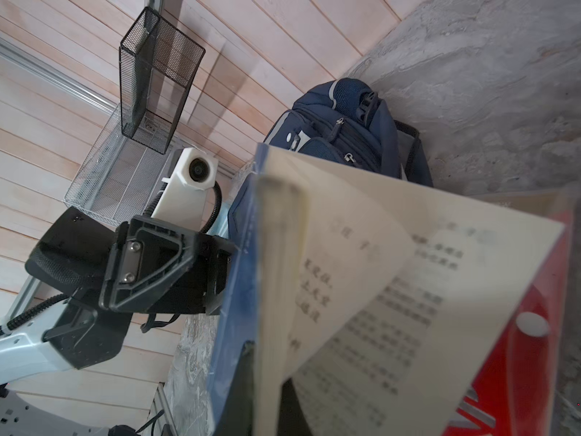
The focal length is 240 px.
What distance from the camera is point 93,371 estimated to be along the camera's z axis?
0.643 meters

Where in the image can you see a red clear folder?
[515, 340]

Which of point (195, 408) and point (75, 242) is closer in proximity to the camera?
point (75, 242)

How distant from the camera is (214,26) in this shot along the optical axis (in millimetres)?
509

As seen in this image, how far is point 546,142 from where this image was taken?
7.89 inches

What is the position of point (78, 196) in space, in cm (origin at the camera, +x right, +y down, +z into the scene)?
(-59.7, -5.7, 61.2)

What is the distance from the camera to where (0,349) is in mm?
215

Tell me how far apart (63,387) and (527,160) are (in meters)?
1.012

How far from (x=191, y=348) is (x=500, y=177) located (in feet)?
2.210

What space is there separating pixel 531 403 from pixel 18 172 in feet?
3.454

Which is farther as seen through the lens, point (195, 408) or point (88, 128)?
point (88, 128)

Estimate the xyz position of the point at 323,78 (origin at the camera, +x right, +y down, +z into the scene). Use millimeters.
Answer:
(70, -298, 563)

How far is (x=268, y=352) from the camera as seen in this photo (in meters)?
0.078

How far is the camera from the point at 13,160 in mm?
607

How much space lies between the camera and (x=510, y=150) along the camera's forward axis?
0.216 m

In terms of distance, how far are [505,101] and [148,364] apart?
960 millimetres

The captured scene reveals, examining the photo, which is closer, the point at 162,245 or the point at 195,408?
the point at 162,245

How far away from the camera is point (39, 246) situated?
7.36 inches
